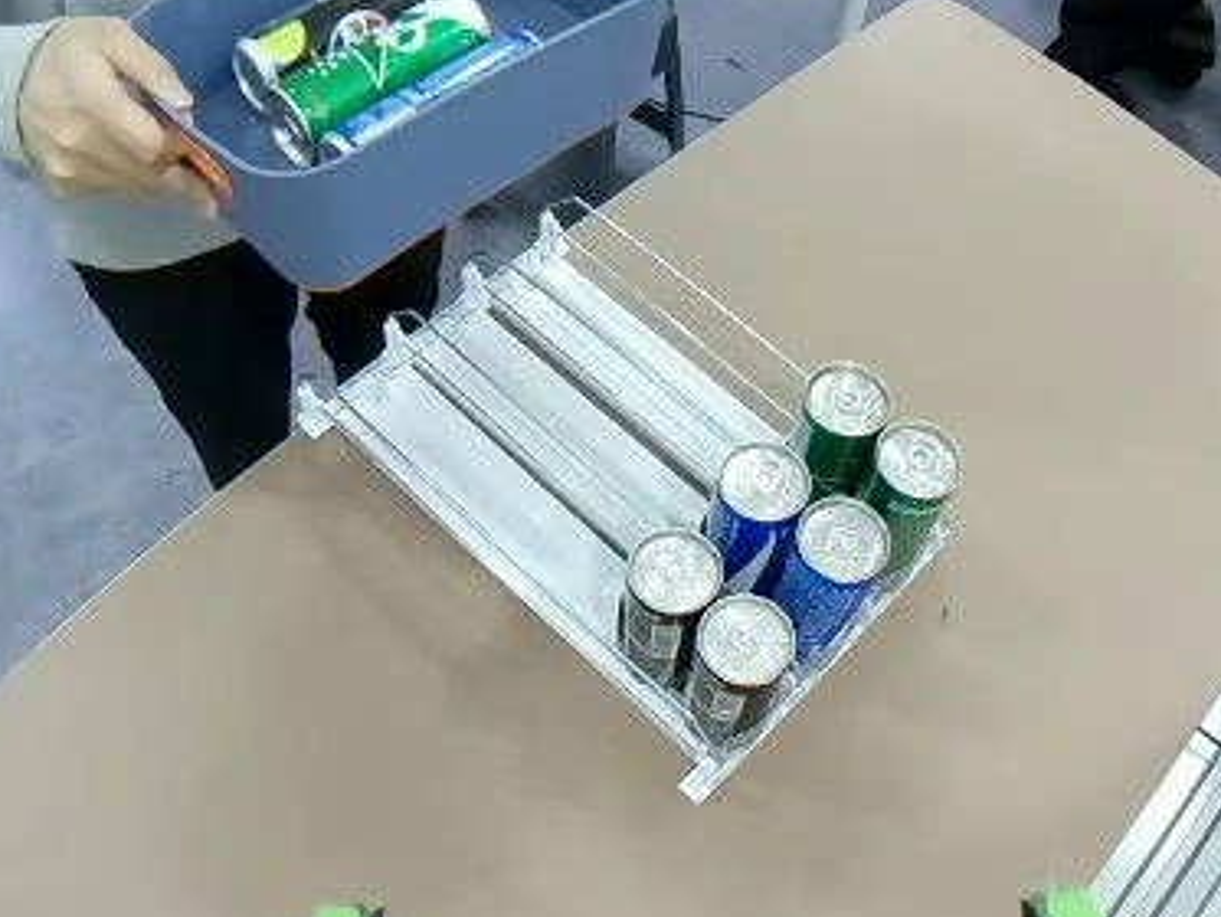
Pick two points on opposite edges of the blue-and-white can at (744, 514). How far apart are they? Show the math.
Physical span ≈ 4.8 cm
Endpoints: (710, 503), (794, 531)
Apparent span = √((794 − 710)² + (531 − 503)²) = 89 px
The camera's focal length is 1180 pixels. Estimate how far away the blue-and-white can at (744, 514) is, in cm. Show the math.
Depth = focal length × physical span ÷ apparent span = 1180 × 4.8 ÷ 89 = 63.6 cm
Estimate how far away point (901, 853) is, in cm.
69.9
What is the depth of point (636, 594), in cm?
61.9
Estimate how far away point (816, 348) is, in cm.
86.0
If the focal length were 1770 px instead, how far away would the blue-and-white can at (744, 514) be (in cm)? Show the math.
Depth = focal length × physical span ÷ apparent span = 1770 × 4.8 ÷ 89 = 95.5 cm
